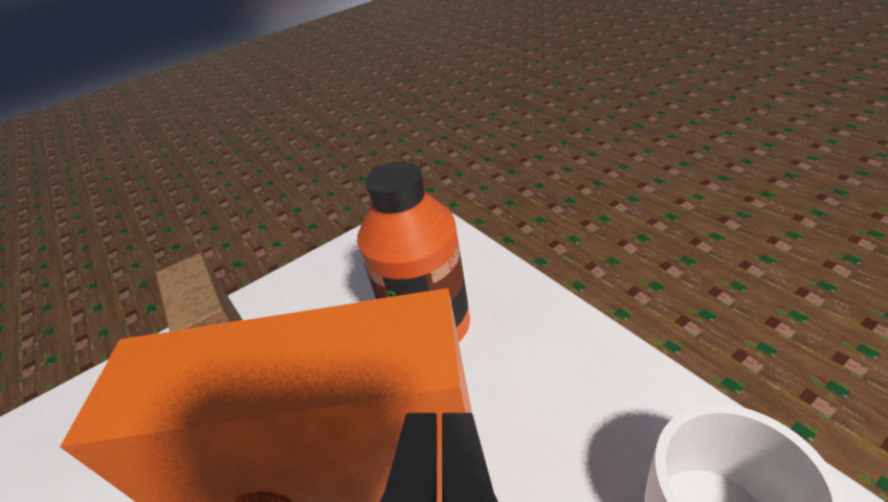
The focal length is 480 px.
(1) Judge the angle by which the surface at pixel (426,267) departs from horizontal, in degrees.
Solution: 90 deg
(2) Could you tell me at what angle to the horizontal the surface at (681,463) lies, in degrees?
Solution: 86 deg
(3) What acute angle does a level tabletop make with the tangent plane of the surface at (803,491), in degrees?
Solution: 89 deg
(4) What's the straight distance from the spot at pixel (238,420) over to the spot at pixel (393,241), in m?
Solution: 0.121 meters
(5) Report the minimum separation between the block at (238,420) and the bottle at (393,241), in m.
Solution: 0.057 meters
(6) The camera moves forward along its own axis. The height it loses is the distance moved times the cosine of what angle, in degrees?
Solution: 50 deg
